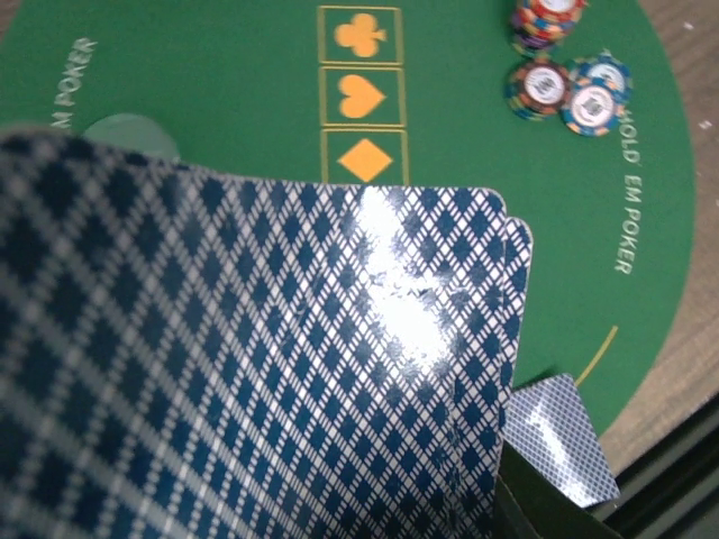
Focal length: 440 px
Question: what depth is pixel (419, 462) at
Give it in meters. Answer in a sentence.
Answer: From where the picture was taken, pixel (419, 462) is about 0.066 meters away.

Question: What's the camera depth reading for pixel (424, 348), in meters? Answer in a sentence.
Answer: Seen from the camera, pixel (424, 348) lies at a depth of 0.062 meters.

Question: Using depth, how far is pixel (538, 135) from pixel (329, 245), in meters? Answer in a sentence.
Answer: The straight-line distance between pixel (538, 135) and pixel (329, 245) is 0.298 meters.

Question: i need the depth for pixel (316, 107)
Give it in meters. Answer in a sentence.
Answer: The camera depth at pixel (316, 107) is 0.296 meters.

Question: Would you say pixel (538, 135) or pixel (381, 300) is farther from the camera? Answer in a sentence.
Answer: Between pixel (538, 135) and pixel (381, 300), the greater distance from the camera belongs to pixel (538, 135).

